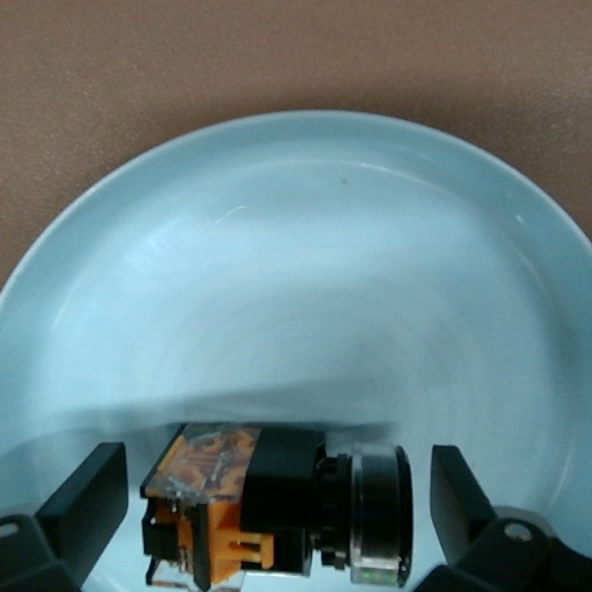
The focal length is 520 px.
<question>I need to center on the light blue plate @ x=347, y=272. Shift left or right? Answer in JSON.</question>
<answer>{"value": "right"}</answer>
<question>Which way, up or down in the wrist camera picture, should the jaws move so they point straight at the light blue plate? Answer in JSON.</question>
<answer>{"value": "up"}</answer>
